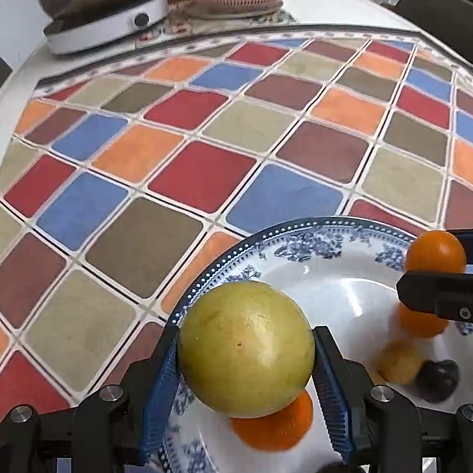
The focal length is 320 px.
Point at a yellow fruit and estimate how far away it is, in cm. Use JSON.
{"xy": [400, 362], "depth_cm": 14.7}
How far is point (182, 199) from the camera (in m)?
0.238
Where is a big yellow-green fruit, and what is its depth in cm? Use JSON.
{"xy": [245, 343], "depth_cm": 8.8}
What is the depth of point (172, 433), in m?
0.143
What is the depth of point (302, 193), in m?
0.236
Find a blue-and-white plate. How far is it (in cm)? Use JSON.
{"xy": [340, 266], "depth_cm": 19.6}
